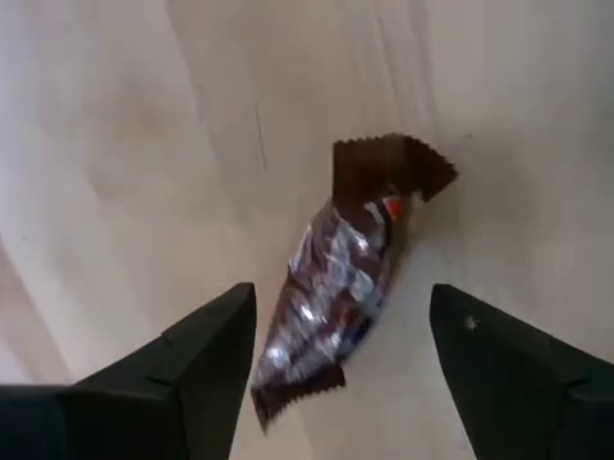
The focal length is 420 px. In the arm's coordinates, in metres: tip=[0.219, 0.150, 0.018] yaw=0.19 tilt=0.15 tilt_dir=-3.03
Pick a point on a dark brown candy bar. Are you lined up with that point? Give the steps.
Dark brown candy bar: pixel (340, 288)
Going straight down, the gripper lands at: (351, 293)
Error right in the image ≈ -0.003 m
Error up in the image ≈ 0.002 m
Image right, in the arm's axes = (cos(yaw), sin(yaw)) = (cos(0.19), sin(0.19)) = (0.982, 0.189)
Image up, in the arm's axes = (-sin(yaw), cos(yaw)) = (-0.189, 0.982)
Move = error right * image right + error up * image up = -0.003 * (0.982, 0.189) + 0.002 * (-0.189, 0.982) = (-0.003, 0.001) m
Goal = tip + move = (0.219, 0.150) + (-0.003, 0.001) = (0.216, 0.151) m
Distance to move = sqrt((-0.003)^2 + 0.001^2) = 0.003 m
Lined up (within 0.02 m)? 0.003 < 0.02, so yes
